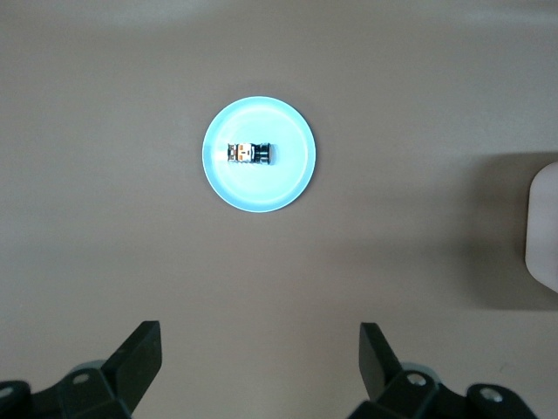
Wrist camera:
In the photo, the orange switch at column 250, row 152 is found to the left of the gripper.
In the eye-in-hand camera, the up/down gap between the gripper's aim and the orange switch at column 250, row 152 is 13 centimeters up.
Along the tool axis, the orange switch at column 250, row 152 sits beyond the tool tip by 38 centimeters.
